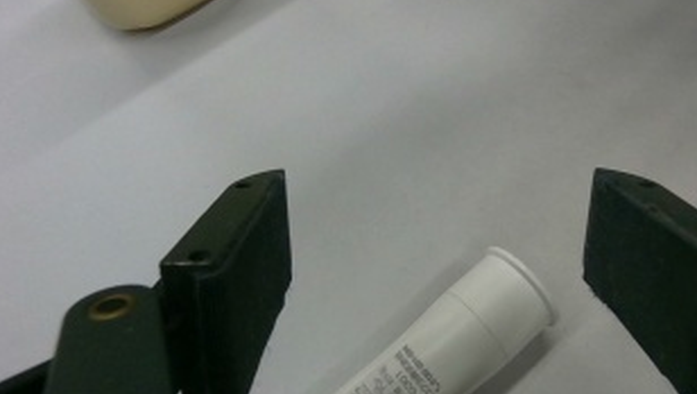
Q: Can you measure the surface at 354,62 to the white tube @ 433,361?
A: roughly 13.4 cm
Q: From this vantage point, how far off is the surface at 503,121?
A: roughly 18.1 cm
Q: Of the white tube @ 433,361 and the surface at 354,62, which has the smaller depth?
A: the white tube @ 433,361
Q: i need the depth for the surface at 209,286
A: roughly 7.1 cm
Q: Is the surface at 234,293 less than 3.1 cm out from the lens?
A: no
Q: For this image, determine the depth of the surface at 315,223.
A: roughly 17.2 cm
